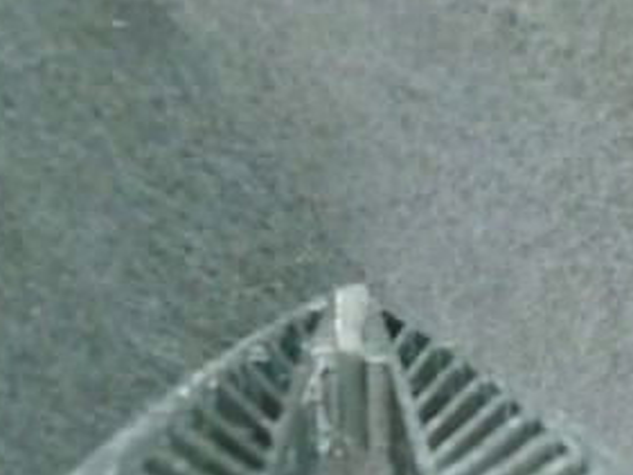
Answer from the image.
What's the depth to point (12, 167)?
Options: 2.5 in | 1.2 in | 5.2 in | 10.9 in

5.2 in

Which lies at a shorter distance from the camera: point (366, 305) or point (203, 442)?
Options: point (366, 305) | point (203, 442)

point (203, 442)

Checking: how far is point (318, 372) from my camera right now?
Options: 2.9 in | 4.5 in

4.5 in

